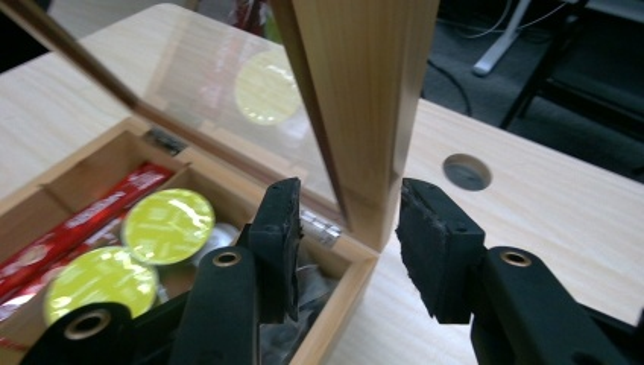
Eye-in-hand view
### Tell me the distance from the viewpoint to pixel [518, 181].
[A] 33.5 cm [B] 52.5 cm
[A] 33.5 cm

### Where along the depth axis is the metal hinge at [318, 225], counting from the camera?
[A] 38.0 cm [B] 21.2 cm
[B] 21.2 cm

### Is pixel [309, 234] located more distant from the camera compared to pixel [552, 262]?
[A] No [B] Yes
[A] No

